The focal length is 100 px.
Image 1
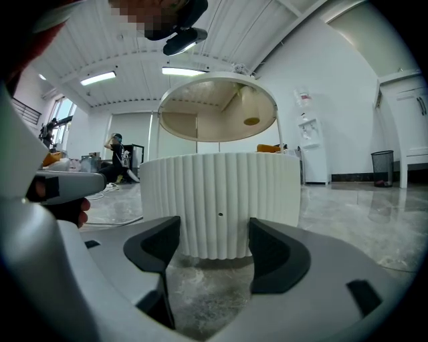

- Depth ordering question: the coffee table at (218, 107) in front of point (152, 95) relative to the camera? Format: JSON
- {"result": true}
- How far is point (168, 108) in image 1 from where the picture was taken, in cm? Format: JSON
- {"result_cm": 36.4}
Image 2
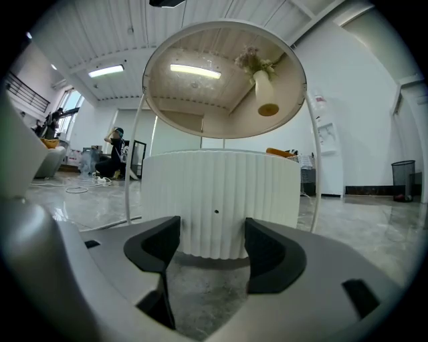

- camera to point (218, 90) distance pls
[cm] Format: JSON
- {"result_cm": 29.5}
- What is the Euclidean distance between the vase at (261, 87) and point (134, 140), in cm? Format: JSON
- {"result_cm": 311.0}
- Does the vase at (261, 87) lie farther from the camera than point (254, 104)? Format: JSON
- {"result": false}
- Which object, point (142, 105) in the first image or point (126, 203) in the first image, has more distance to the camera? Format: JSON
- {"result": "point (142, 105) in the first image"}
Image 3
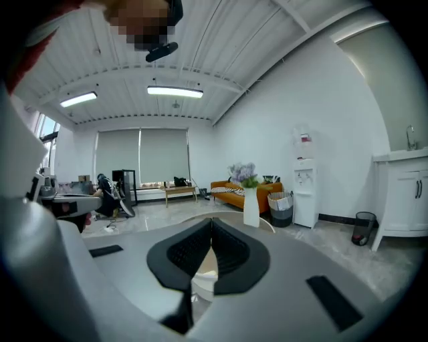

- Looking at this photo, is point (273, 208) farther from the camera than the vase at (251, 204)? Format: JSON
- {"result": true}
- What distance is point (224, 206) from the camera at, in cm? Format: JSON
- {"result_cm": 228.3}
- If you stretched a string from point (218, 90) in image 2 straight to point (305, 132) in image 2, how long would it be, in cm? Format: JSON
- {"result_cm": 163.6}
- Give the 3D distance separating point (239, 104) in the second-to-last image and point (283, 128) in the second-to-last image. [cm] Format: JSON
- {"result_cm": 172.9}
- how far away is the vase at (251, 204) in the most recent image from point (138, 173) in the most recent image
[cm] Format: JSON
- {"result_cm": 366.1}
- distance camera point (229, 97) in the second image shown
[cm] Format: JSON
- {"result_cm": 32.9}
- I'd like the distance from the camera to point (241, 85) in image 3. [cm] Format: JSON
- {"result_cm": 196.6}
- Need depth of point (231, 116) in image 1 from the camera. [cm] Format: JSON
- {"result_cm": 48.0}
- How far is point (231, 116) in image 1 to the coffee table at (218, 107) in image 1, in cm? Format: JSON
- {"result_cm": 10.3}
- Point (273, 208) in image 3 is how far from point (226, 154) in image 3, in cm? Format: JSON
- {"result_cm": 233.7}
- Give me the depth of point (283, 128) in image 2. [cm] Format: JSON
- {"result_cm": 155.0}
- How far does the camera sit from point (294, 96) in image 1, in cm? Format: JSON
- {"result_cm": 101.9}
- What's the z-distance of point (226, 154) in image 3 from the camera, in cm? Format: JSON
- {"result_cm": 322.5}
